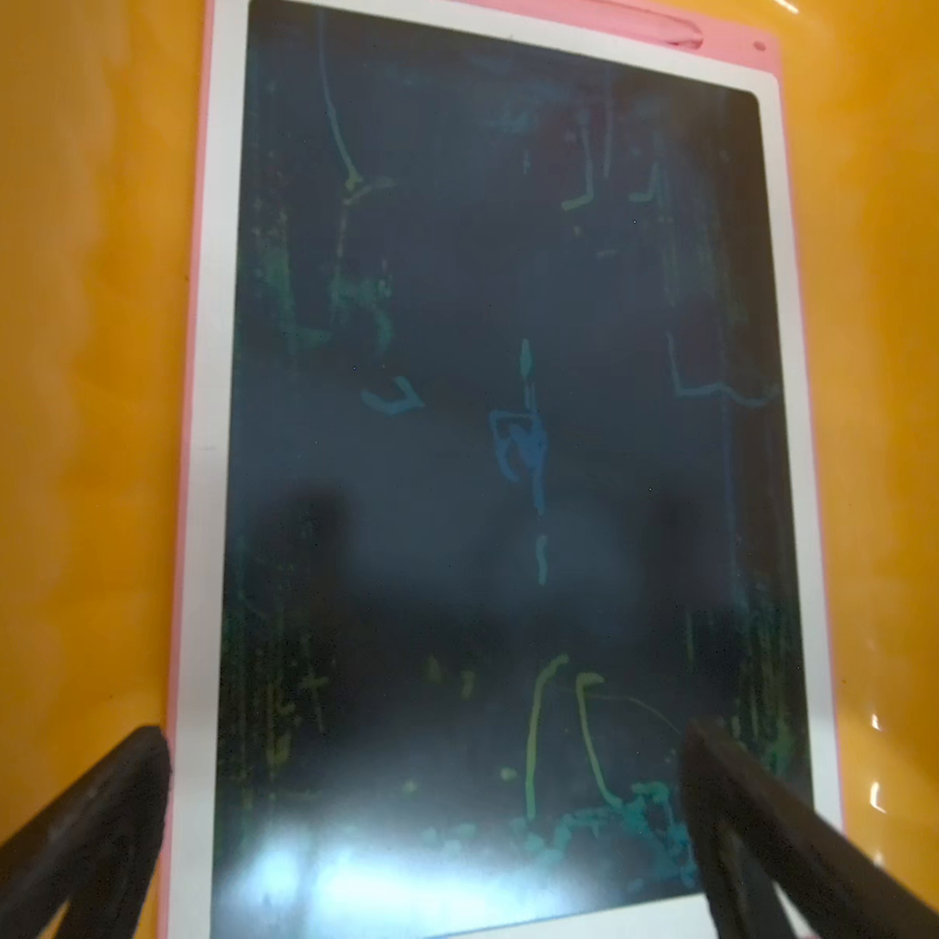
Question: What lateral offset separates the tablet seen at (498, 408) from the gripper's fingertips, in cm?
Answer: Right 1.9 cm.

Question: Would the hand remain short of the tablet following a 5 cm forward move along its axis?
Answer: Yes.

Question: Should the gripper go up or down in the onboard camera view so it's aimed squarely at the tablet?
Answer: Up.

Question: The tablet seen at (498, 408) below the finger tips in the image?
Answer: No.

